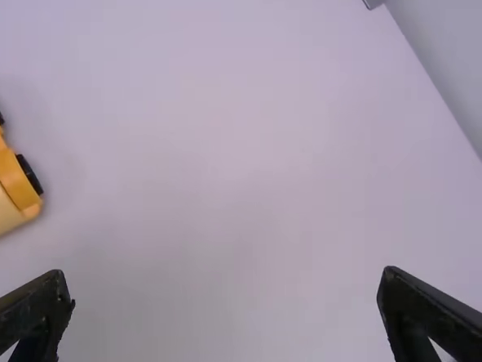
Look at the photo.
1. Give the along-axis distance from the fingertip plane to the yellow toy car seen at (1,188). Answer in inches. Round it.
3 inches ahead.
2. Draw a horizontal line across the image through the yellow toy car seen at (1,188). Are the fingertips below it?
Yes.
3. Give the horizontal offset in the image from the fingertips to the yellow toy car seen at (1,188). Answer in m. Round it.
Maybe 0.11 metres left.
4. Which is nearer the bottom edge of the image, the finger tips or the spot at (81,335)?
The spot at (81,335) is nearer the bottom of the image than the finger tips.
